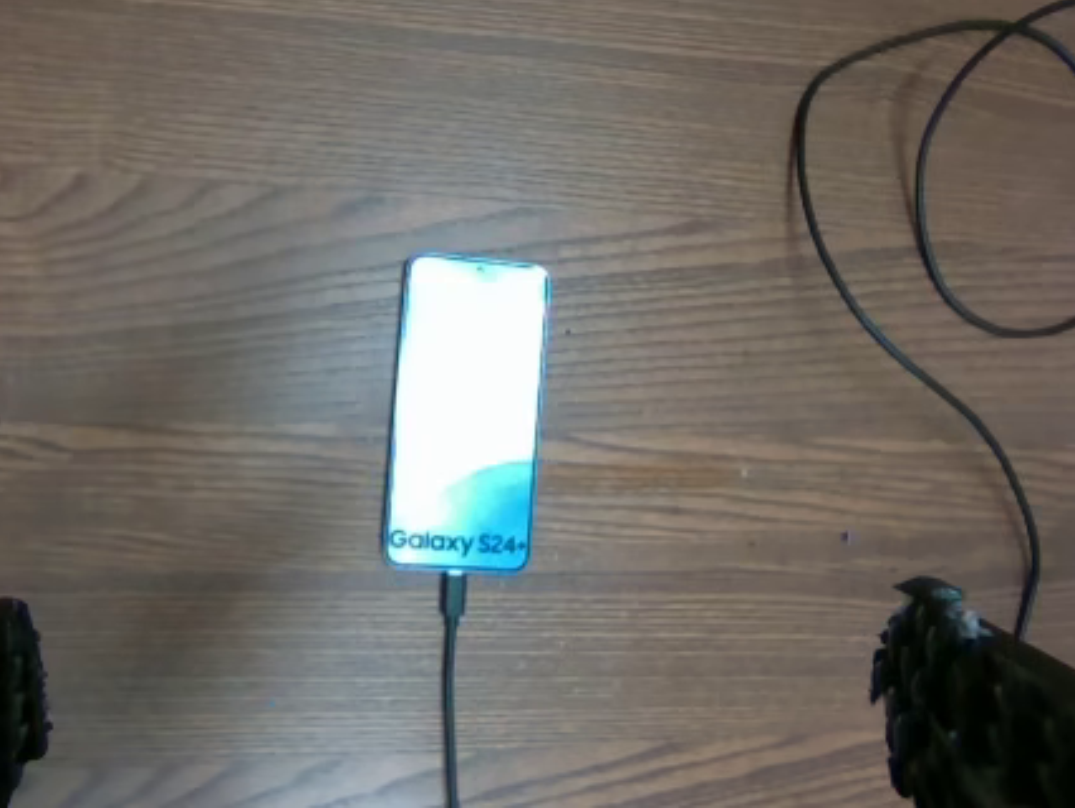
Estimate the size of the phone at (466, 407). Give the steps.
Real span ≈ 15.7 cm
Edge pixels: (455, 568), (478, 259)
Span in pixels = √((478 - 455)² + (568 - 259)²) = 310 px
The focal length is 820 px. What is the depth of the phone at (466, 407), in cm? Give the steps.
Depth = focal length × real span / span in pixels = 820 × 15.7 / 310 = 41.5 cm
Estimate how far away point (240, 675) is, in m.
0.40
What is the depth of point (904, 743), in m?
0.10
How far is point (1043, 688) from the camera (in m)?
0.07
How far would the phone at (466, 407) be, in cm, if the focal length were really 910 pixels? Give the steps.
Depth = focal length × real span / span in pixels = 910 × 15.7 / 310 = 46.1 cm
